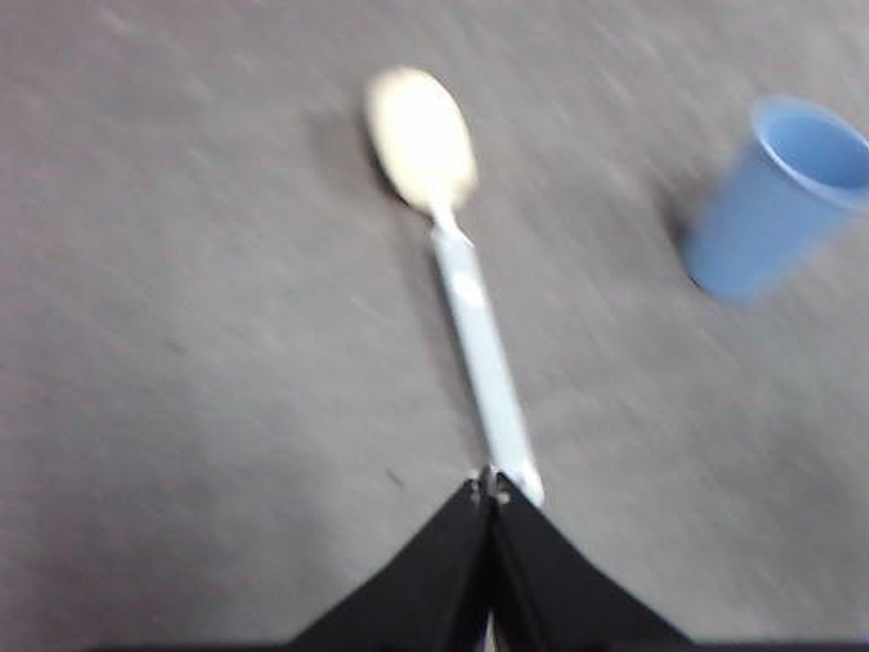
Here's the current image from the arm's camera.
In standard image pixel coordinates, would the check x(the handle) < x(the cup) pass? yes
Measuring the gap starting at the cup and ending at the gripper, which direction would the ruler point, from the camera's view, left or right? left
